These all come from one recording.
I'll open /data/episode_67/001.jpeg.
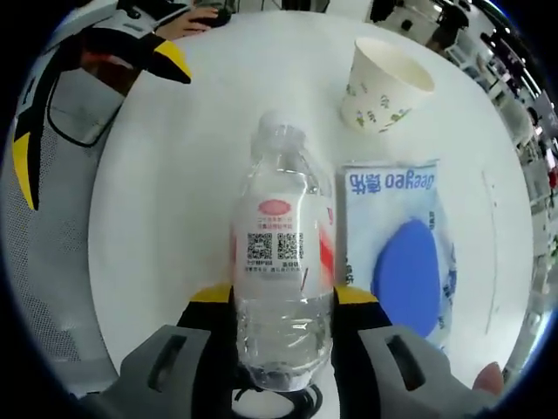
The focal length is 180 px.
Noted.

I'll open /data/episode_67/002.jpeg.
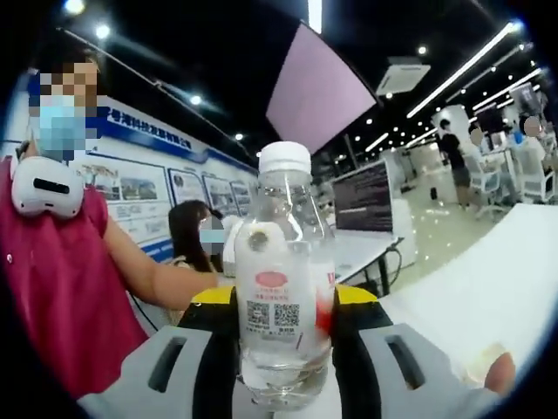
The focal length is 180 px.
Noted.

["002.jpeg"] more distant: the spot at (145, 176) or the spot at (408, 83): The spot at (408, 83).
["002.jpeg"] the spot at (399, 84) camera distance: 221.2 cm.
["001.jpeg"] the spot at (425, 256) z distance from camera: 12.0 cm.
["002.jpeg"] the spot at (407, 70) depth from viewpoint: 177.5 cm.
